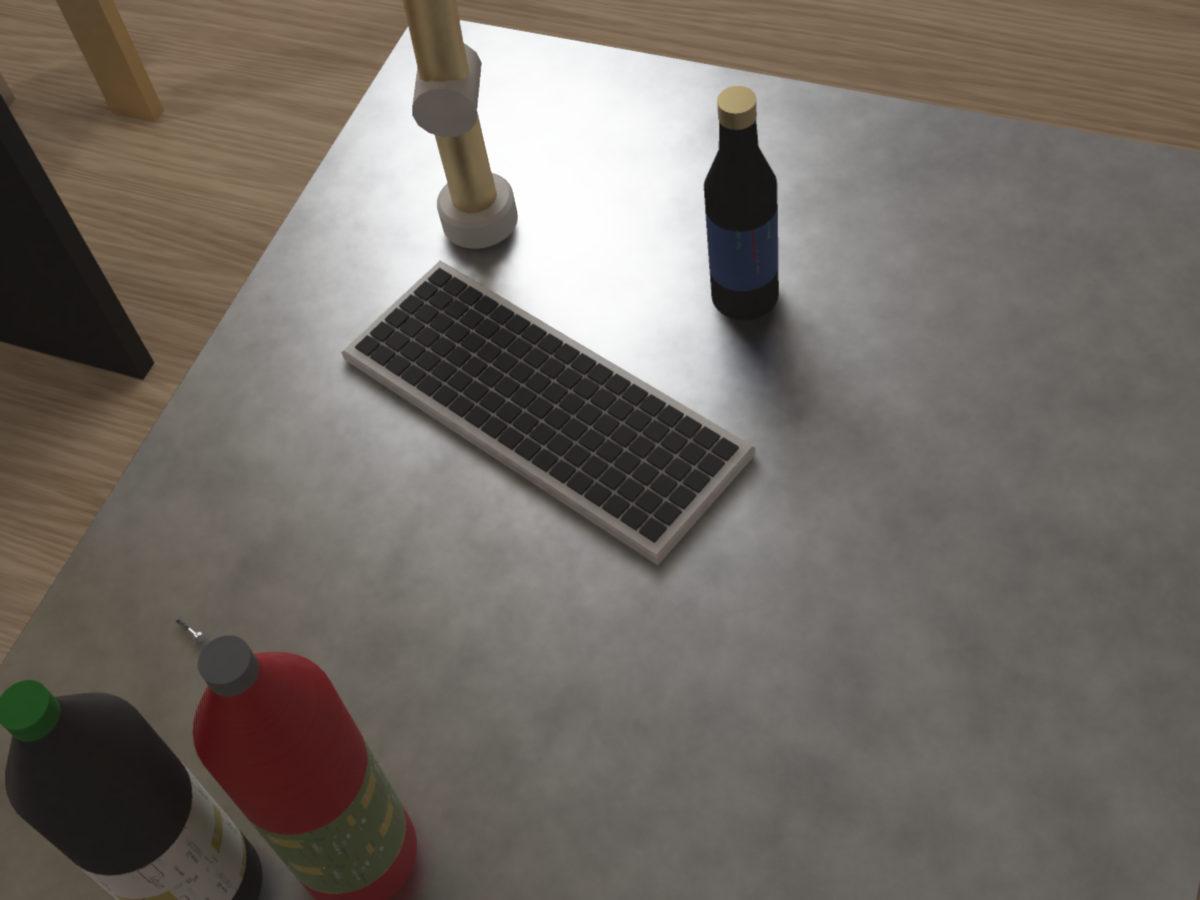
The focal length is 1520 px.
Input: Is the spot at pixel x=1082, y=115 farther from the camera than the keyboard seen at x=551, y=409, or is it the other way around? Tell me briefly.
Output: I'd go with the spot at pixel x=1082, y=115.
Input: the depth at the bottle seen at x=741, y=213? Tell me briefly.
Output: Roughly 4.0 ft.
Input: Is it the case that the spot at pixel x=191, y=754 is closer to the camera than the spot at pixel x=262, y=326? (yes/no)
Output: Yes.
Input: Estimate the distance that separates the keyboard seen at x=551, y=409 and the spot at pixel x=262, y=326. Tell me briefly.
Output: Estimated: 1.0 ft.
